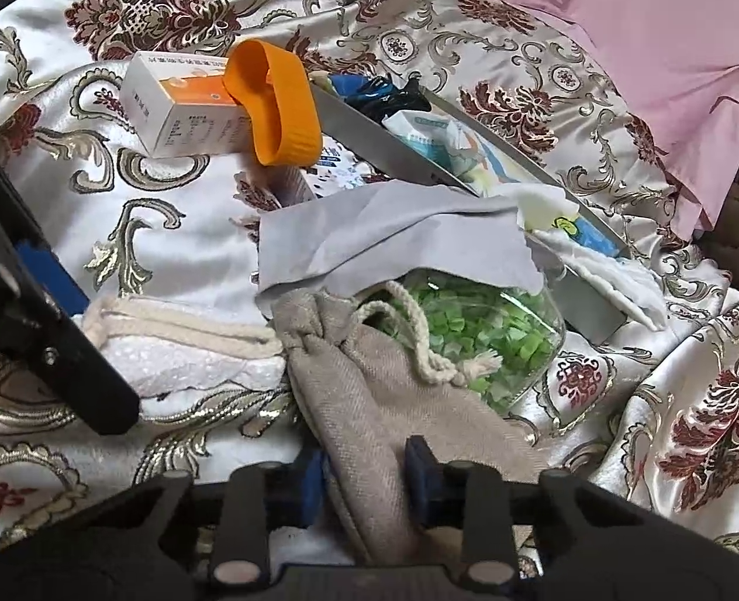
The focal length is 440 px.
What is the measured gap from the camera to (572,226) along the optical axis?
1.254 ft

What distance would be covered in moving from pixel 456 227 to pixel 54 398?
0.645ft

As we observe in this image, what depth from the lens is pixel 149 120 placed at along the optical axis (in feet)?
0.780

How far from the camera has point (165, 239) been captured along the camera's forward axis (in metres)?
0.213

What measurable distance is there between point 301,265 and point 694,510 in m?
0.326

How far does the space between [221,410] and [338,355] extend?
0.050 meters

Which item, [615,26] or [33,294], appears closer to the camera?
[33,294]

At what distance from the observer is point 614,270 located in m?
0.298

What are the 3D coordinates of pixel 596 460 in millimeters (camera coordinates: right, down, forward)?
(136, 92, 221)

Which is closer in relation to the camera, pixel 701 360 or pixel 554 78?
pixel 701 360

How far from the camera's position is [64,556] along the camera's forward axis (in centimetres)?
4.6

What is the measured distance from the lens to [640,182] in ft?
1.933

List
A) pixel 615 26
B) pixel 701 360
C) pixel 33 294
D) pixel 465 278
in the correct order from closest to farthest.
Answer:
pixel 33 294 → pixel 465 278 → pixel 701 360 → pixel 615 26

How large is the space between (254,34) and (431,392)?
41.6 cm

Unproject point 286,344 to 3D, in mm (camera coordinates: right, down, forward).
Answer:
(-32, 17, 163)

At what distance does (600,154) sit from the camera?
58.5cm

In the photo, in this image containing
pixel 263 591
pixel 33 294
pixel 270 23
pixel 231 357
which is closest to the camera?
pixel 263 591

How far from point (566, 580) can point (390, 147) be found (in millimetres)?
352

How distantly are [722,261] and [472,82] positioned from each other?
541 millimetres

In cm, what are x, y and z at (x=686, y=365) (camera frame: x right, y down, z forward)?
(26.5, 4.7, 28.8)

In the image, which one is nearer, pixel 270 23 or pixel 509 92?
pixel 270 23

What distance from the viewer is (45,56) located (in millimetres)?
235

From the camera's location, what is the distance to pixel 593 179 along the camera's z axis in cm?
58.8
